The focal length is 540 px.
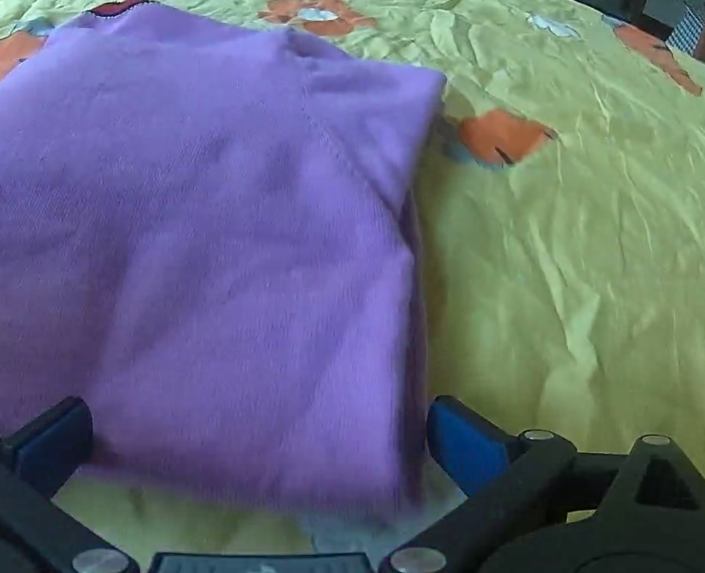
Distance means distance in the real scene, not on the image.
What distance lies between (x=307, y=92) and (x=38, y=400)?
0.193 metres

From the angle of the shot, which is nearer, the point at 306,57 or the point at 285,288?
the point at 285,288

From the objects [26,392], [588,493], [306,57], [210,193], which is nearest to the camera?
[588,493]

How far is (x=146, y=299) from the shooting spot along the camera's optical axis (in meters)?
0.170

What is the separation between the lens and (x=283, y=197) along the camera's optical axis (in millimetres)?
205

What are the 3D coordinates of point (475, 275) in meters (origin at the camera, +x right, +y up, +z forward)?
(0.052, 0.005, 0.226)

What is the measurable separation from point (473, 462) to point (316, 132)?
0.165 meters

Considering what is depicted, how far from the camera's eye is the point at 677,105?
43.1 centimetres

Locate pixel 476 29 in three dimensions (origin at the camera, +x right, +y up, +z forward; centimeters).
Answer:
(11.9, 22.8, 44.1)

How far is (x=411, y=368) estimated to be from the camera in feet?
0.530

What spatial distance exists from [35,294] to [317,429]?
10.5 cm

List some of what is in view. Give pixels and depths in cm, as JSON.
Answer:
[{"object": "yellow bedspread", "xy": [592, 226], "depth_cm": 26.7}, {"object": "purple garment", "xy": [159, 226], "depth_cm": 18.8}]

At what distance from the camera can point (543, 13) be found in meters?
0.538

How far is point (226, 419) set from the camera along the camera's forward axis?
148mm

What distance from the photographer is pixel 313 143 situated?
22.7cm

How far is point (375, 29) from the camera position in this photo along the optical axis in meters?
0.402

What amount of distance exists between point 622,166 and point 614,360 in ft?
0.562

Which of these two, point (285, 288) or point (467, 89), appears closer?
point (285, 288)
